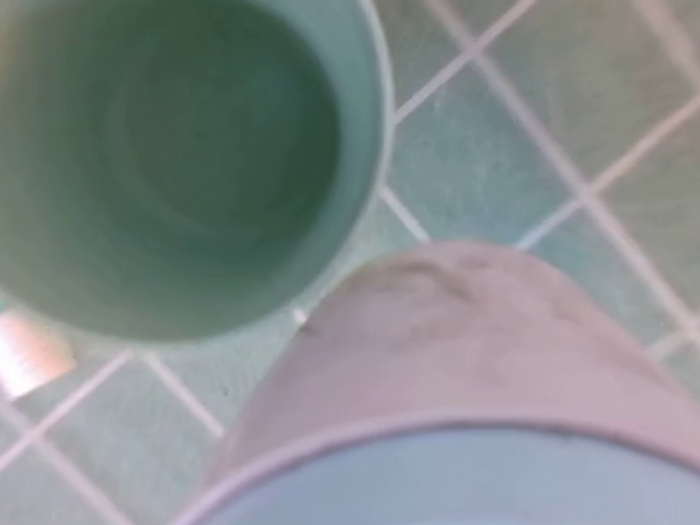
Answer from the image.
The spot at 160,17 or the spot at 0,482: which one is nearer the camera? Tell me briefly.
The spot at 160,17.
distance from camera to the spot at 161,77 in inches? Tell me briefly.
Estimated at 9.2 inches.
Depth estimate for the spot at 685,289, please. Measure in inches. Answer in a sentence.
Its depth is about 9.9 inches.
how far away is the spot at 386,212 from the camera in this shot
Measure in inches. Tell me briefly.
9.7 inches from the camera.
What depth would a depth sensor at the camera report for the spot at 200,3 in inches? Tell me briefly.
8.6 inches from the camera.
